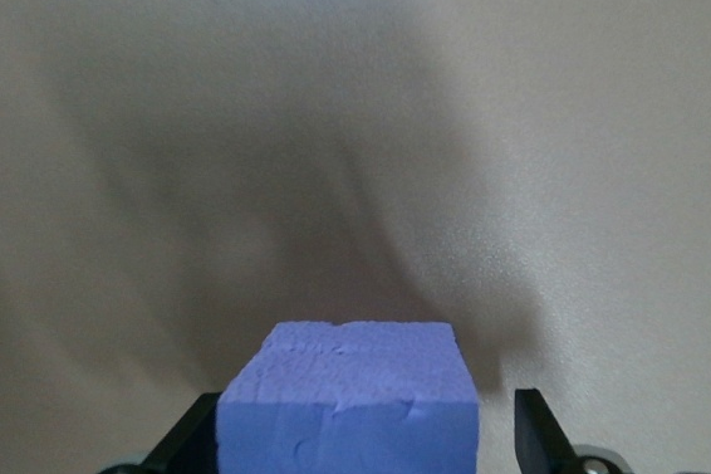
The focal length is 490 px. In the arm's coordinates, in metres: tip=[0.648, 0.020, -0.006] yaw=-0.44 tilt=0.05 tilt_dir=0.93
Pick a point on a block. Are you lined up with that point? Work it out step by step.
Block: pixel (349, 421)
Spot straight below the gripper: (372, 396)
Gap right in the image ≈ -0.002 m
Gap up in the image ≈ 0.020 m (measured parallel to the ground, though from here the point appears below the landing spot)
Image right, in the arm's axes = (cos(yaw), sin(yaw)) = (cos(-0.44), sin(-0.44)) = (0.905, -0.426)
Image up, in the arm's axes = (-sin(yaw), cos(yaw)) = (0.426, 0.905)
Move = gap right × image right + gap up × image up = -0.002 × (0.905, -0.426) + 0.020 × (0.426, 0.905) = (0.007, 0.019) m
Goal = tip + move = (0.648, 0.020) + (0.007, 0.019) = (0.655, 0.039) m
Distance to move = √(0.007² + 0.019²) = 0.02025 m
Lined up (within 0.02 m)? 0.02025 ≥ 0.02, so no
